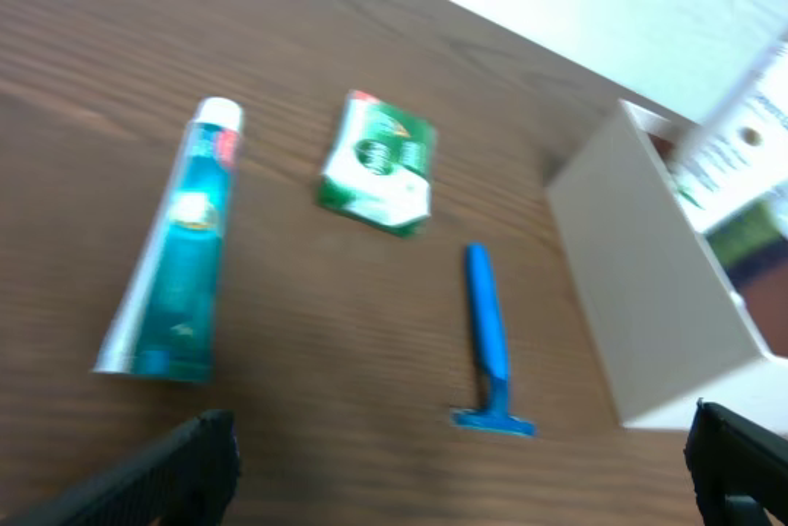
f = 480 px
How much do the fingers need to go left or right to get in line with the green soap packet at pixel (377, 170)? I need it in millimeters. 41 millimeters to the left.
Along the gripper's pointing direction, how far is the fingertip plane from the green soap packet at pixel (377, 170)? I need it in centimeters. 18.1 centimeters.
